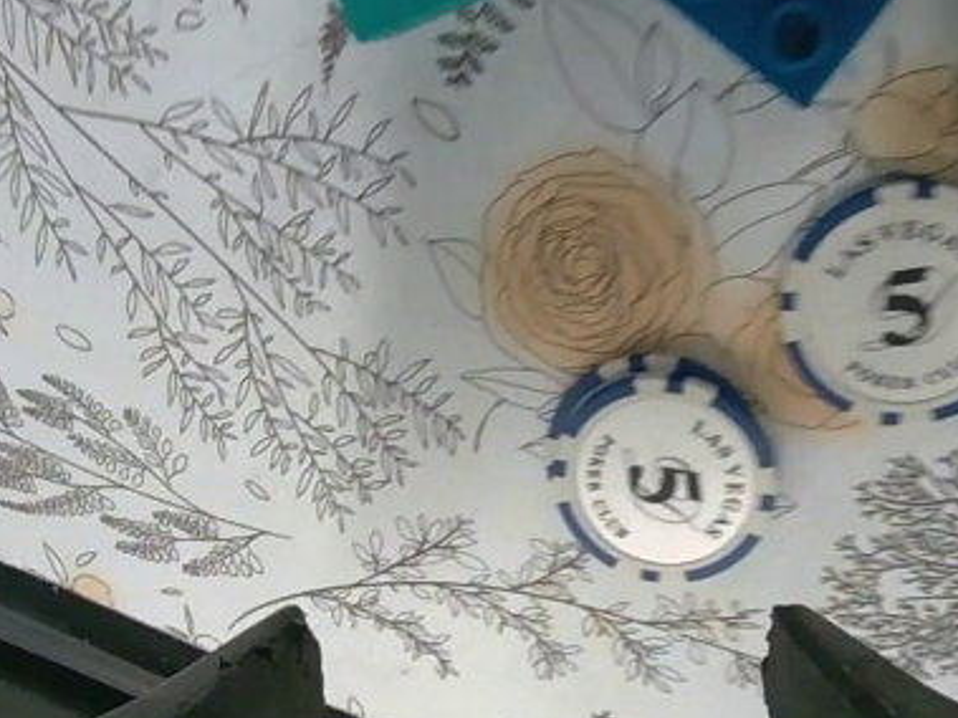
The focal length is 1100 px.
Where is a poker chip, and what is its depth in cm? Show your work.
Pixel: (906, 289)
Opposite edges: (854, 191), (951, 416)
Span in the image = sqrt((951 - 854)^2 + (416 - 191)^2) = 245 px
Actual span ≈ 4.0 cm
Distance from the camera = focal length * actual span / span in the image = 1100 * 4.0 / 245 = 18.0 cm
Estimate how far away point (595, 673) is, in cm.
22.3
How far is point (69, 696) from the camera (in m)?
0.262
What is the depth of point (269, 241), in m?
0.199
